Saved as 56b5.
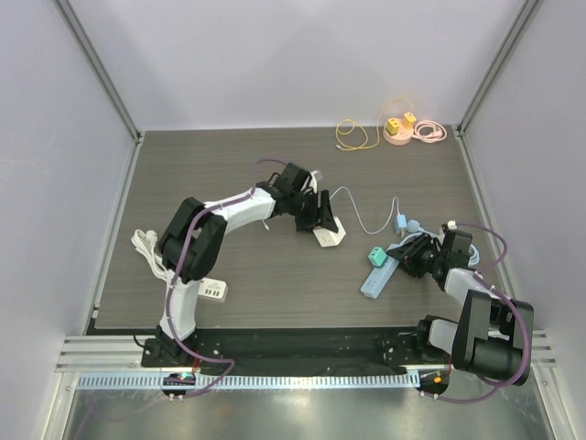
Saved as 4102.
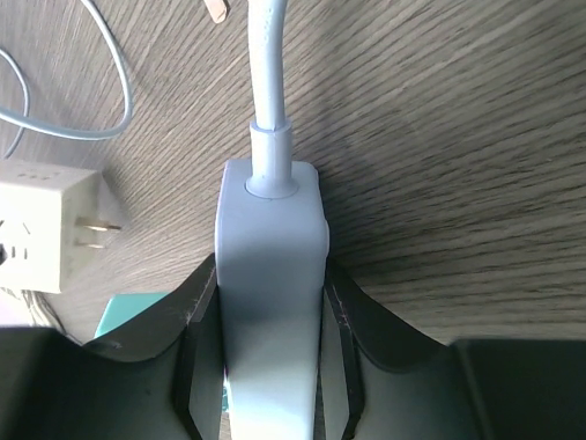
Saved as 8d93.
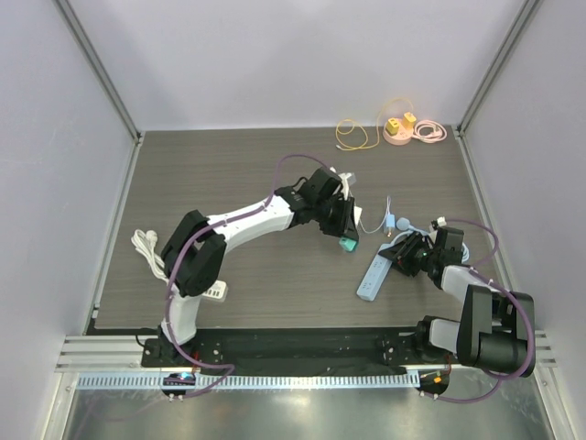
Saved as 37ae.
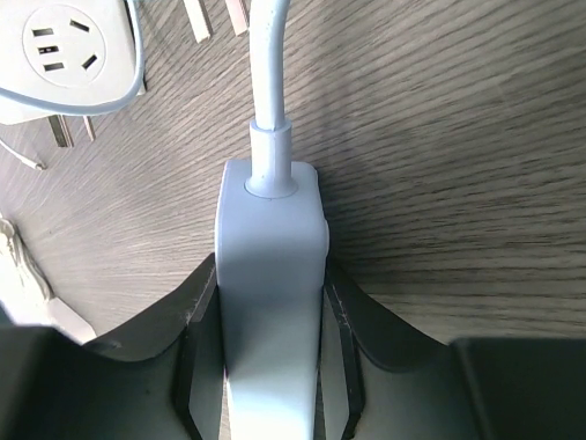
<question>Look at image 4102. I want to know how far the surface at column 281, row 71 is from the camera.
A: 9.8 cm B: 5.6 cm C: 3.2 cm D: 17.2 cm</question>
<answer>A</answer>
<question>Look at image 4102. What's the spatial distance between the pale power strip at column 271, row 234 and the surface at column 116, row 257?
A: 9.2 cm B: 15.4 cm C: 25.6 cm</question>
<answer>C</answer>
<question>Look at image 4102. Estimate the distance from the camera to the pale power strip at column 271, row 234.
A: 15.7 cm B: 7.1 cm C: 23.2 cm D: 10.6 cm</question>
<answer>D</answer>
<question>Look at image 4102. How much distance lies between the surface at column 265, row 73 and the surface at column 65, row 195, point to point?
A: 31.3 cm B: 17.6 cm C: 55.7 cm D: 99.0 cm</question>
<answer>B</answer>
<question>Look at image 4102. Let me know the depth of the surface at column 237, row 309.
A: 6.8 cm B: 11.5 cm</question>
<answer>B</answer>
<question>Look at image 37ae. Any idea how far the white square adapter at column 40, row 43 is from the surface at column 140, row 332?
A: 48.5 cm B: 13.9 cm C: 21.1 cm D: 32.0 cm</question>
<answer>B</answer>
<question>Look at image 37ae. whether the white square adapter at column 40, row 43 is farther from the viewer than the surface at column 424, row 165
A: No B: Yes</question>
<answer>B</answer>
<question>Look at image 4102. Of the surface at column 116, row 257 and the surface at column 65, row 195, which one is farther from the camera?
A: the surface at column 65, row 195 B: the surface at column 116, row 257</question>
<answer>B</answer>
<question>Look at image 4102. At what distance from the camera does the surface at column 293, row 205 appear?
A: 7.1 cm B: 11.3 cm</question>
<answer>B</answer>
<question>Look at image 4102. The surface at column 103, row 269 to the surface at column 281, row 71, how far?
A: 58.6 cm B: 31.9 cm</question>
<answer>B</answer>
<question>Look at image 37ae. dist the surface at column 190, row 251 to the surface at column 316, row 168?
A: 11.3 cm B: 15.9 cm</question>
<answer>A</answer>
